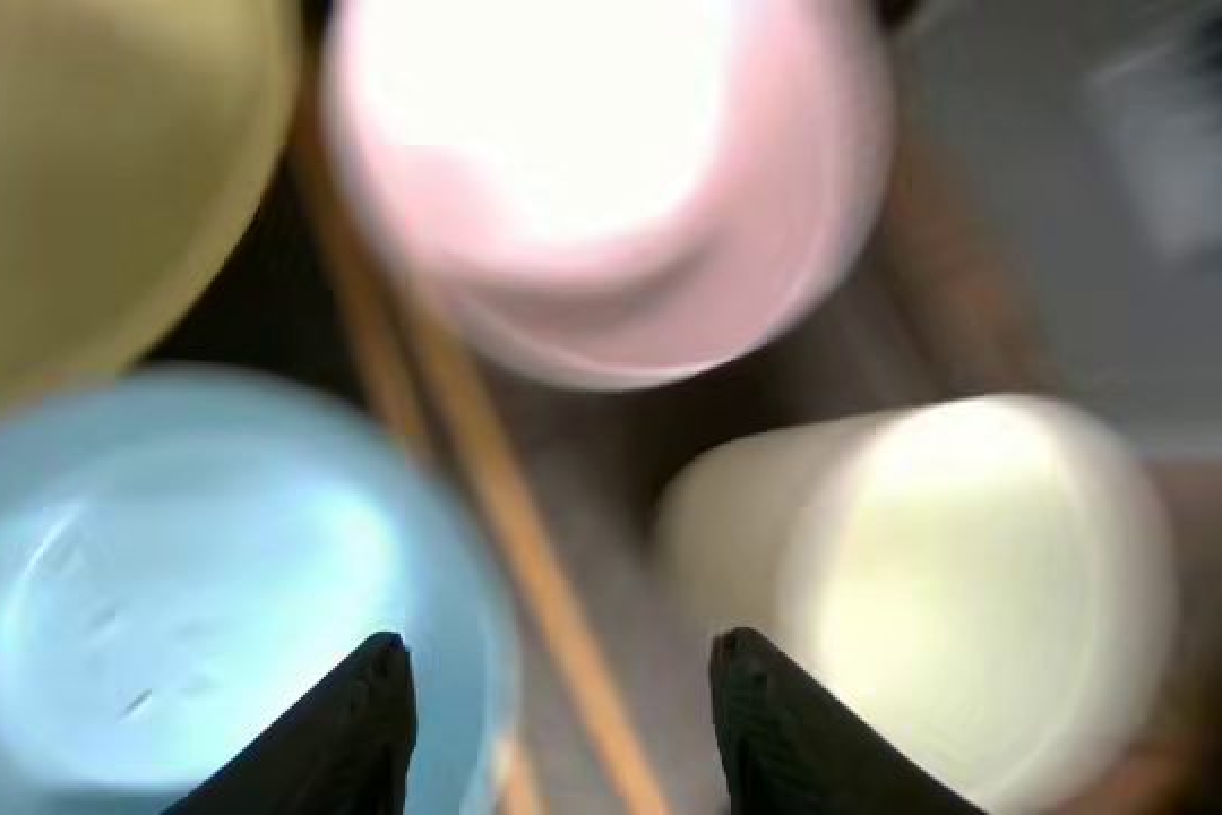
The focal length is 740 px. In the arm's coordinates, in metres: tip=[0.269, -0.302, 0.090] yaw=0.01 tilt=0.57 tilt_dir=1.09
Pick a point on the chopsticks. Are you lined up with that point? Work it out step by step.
Chopsticks: pixel (505, 546)
Where the gripper would land: (442, 554)
Error right in the image ≈ 0.017 m
Error up in the image ≈ 0.001 m
Image right, in the arm's axes = (cos(yaw), sin(yaw)) = (cos(0.01), sin(0.01)) = (1.000, 0.010)
Image up, in the arm's axes = (-sin(yaw), cos(yaw)) = (-0.010, 1.000)
Move = error right × image right + error up × image up = 0.017 × (1.000, 0.010) + 0.001 × (-0.010, 1.000) = (0.017, 0.001) m
Target = tip + move = (0.269, -0.302) + (0.017, 0.001) = (0.286, -0.301) m
Length of the move = √(0.017² + 0.001²) = 0.017 m
Lined up (within 0.02 m)? 0.017 < 0.02, so yes
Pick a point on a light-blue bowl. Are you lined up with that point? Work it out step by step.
Light-blue bowl: pixel (98, 612)
Where the gripper would land: (442, 554)
Error right in the image ≈ -0.077 m
Error up in the image ≈ -0.011 m
Image right, in the arm's axes = (cos(yaw), sin(yaw)) = (cos(0.01), sin(0.01)) = (1.000, 0.010)
Image up, in the arm's axes = (-sin(yaw), cos(yaw)) = (-0.010, 1.000)
Move = error right × image right + error up × image up = -0.077 × (1.000, 0.010) + (-0.011) × (-0.010, 1.000) = (-0.077, -0.012) m
Target = tip + move = (0.269, -0.302) + (-0.077, -0.012) = (0.192, -0.314) m
Length of the move = √((-0.077)² + (-0.012)²) = 0.078 m
Lined up (within 0.02 m)? 0.078 ≥ 0.02, so no
